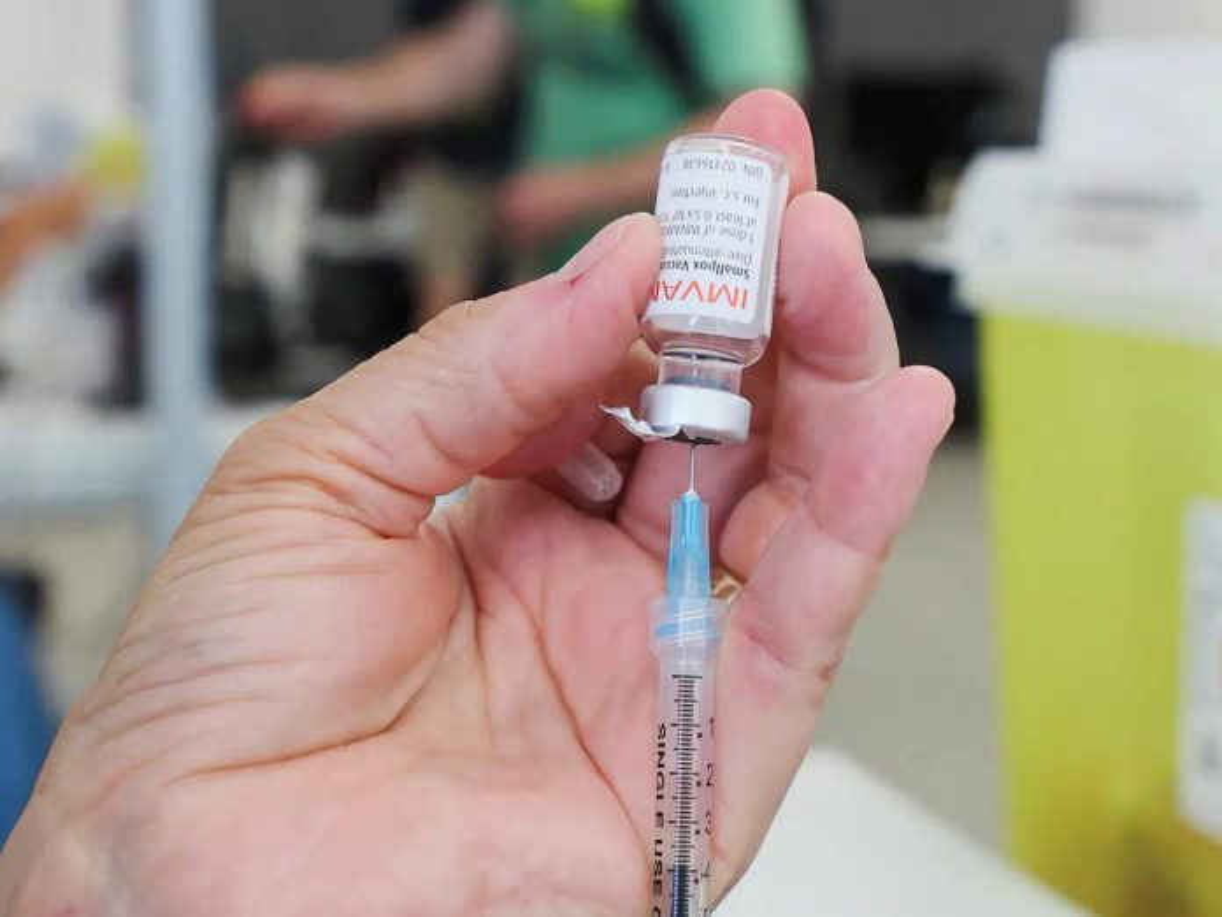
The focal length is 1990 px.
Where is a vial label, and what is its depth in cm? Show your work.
Location: (713, 236)
Edge pixels: (708, 315), (718, 153)
Apparent size = sqrt((718 - 708)**2 + (315 - 153)**2) = 162 px
Physical size ~ 1.9 cm
Distance = focal length * physical size / apparent size = 1990 * 1.9 / 162 = 23.3 cm
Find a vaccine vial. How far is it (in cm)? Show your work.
Location: (713, 281)
Edge pixels: (692, 440), (731, 137)
Apparent size = sqrt((731 - 692)**2 + (440 - 137)**2) = 305 px
Physical size ~ 3.5 cm
Distance = focal length * physical size / apparent size = 1990 * 3.5 / 305 = 22.8 cm
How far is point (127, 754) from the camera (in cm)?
23.1
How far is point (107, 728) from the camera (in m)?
0.234
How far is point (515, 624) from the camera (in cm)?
25.9
